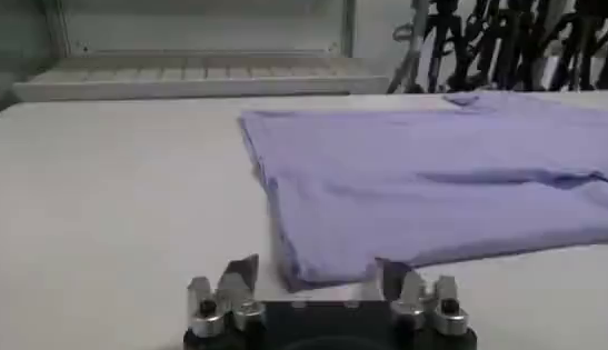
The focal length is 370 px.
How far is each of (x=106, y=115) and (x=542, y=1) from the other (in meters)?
1.580

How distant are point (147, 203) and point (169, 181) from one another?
3.9cm

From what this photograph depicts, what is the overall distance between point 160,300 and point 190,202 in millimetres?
103

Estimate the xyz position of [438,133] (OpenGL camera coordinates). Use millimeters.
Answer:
(164, 50, -453)

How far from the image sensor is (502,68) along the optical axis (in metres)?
1.244

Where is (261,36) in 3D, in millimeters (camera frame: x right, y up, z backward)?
(-143, 466, -1232)

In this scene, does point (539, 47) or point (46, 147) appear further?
point (539, 47)

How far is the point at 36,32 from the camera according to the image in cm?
96.4

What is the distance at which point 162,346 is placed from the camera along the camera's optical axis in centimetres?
17.5

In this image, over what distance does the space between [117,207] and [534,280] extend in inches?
11.65

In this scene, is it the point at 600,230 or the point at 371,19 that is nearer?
the point at 600,230

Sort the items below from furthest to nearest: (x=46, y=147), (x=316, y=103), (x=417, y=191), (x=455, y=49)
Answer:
(x=455, y=49), (x=316, y=103), (x=46, y=147), (x=417, y=191)

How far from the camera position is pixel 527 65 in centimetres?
134.1

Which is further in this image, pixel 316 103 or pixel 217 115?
pixel 316 103

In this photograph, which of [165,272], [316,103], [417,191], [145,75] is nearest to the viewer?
[165,272]

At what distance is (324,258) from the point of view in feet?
0.764

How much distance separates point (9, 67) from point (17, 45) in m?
0.087

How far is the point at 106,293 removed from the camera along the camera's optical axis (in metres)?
0.201

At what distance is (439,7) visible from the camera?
1129 millimetres

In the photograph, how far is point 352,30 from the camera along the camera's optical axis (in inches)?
50.00

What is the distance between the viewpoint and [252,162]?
1.185 feet

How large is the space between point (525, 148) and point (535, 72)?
3.855 ft

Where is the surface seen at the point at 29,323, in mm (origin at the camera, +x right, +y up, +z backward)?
(-139, -76, -180)
